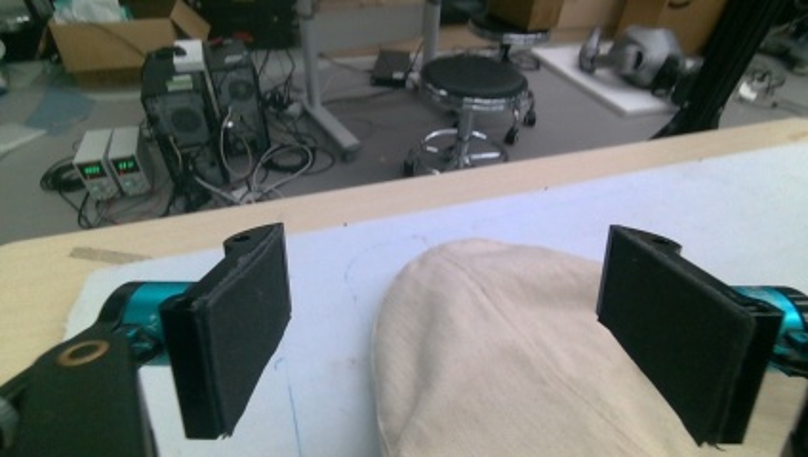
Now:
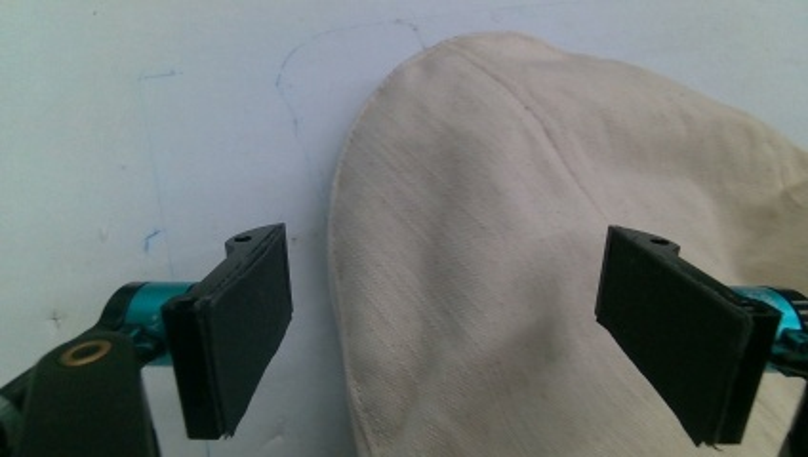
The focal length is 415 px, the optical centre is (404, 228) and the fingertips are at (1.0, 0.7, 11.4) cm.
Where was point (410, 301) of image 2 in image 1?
[409, 378]
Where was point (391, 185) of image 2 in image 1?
[401, 323]
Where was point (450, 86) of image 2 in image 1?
[431, 271]
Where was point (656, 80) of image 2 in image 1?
[557, 256]
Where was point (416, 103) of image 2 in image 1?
[414, 281]
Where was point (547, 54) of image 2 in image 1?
[495, 247]
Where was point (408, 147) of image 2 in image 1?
[410, 303]
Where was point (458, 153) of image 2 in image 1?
[433, 303]
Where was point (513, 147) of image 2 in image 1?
[461, 298]
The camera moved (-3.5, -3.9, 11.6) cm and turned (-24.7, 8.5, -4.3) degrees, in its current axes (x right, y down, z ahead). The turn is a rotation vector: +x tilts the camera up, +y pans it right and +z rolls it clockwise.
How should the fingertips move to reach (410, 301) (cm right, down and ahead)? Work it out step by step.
Same point in image 1: (409, 378)
Lens distortion: small
Without the rotation = (409, 378) rotated by (24.7, -8.5, 4.3) degrees = (343, 191)
Shift in y = 191 − 301 = -110 px
Pixels from centre = 191 − 228 = -37 px
Depth = (focal length × move down − pixels from centre × move ahead) ÷ shift = (415 × (-3.9) − (-37) × 11.6) ÷ (-110) = (-1618.5 − (-429.2)) ÷ (-110) = -1189.3 ÷ (-110) = 10.8 cm
Right of the camera = (x − centre x) × depth ÷ focal length = (410 − 404) × 10.8 ÷ 415 = 0.2 cm
Down from the camera = (y − centre y) × depth ÷ focal length = (301 − 228) × 10.8 ÷ 415 = 1.9 cm
From the fingertips = (right, down, depth) − fingertips = (0.2, 1.9, 10.8) − (1.0, 0.7, 11.4) = (-0.8, 1.2, -0.6) cm
Would closing now pinch that exact spot? yes
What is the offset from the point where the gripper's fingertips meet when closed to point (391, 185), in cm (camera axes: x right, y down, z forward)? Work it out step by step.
Same point in image 1: (401, 323)
Lens distortion: small
Without the rotation = (401, 323) rotated by (24.7, -8.5, 4.3) degrees = (338, 138)
Shift in x = 338 − 391 = -53 px
Pixels from centre = 338 − 404 = -66 px
Depth = (focal length × move right − pixels from centre × move ahead) ÷ shift = (415 × (-3.5) − (-66) × 11.6) ÷ (-53) = (-1452.5 − (-765.6)) ÷ (-53) = -686.9 ÷ (-53) = 13.0 cm
Right of the camera = (x − centre x) × depth ÷ focal length = (391 − 404) × 13.0 ÷ 415 = -0.4 cm
Down from the camera = (y − centre y) × depth ÷ focal length = (185 − 228) × 13.0 ÷ 415 = -1.3 cm
From the fingertips = (right, down, depth) − fingertips = (-0.4, -1.3, 13.0) − (1.0, 0.7, 11.4) = (-1.4, -2.0, 1.6) cm
Would closing now pinch that exact spot? no
